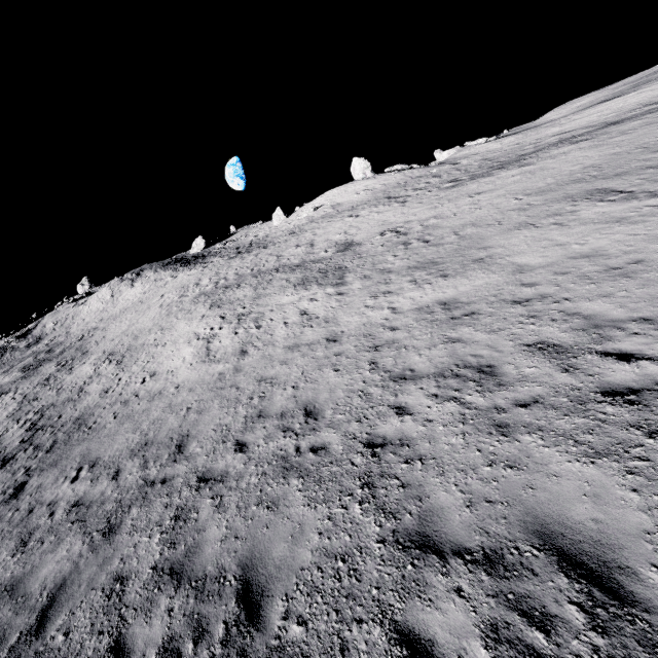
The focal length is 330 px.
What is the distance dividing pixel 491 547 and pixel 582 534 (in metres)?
0.98

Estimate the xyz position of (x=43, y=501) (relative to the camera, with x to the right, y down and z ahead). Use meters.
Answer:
(-8.30, 5.01, 9.57)

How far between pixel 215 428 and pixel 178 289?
99.8 ft

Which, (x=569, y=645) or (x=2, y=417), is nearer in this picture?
(x=569, y=645)

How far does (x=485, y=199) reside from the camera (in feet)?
61.3

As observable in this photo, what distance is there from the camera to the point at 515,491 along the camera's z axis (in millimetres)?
4453

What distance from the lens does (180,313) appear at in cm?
2636

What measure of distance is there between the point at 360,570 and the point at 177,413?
30.1ft

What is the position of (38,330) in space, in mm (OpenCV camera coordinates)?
(-36802, 195, 41688)

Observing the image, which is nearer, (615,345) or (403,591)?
(403,591)

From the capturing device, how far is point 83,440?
41.0 feet

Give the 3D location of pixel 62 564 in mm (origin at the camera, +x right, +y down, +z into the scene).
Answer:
(-5429, 4802, 6695)

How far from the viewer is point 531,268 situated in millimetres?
10445

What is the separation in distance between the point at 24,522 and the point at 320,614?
9576 millimetres

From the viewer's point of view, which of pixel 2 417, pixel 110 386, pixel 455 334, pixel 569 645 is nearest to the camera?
pixel 569 645

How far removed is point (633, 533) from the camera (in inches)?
139

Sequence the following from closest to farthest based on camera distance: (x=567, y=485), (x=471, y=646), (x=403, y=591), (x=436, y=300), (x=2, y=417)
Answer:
(x=471, y=646) < (x=403, y=591) < (x=567, y=485) < (x=436, y=300) < (x=2, y=417)

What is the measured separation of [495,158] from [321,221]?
17.8 meters

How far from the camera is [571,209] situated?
1296cm

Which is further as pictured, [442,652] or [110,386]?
[110,386]

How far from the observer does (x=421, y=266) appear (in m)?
14.4

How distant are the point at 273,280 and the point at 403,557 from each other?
819 inches

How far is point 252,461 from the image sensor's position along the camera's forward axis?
750 cm
